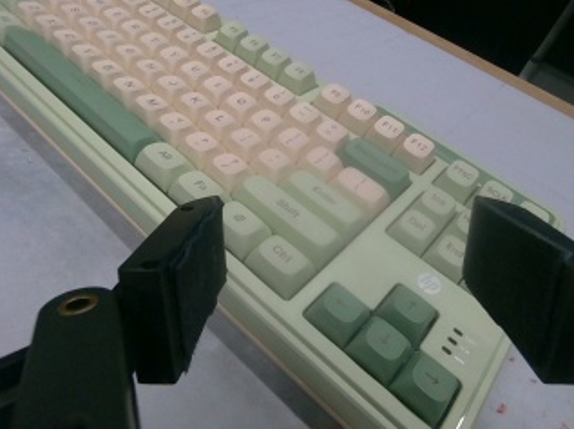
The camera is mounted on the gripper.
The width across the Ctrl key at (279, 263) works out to 22 millimeters.
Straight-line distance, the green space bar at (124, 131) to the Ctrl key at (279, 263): 97 millimeters.
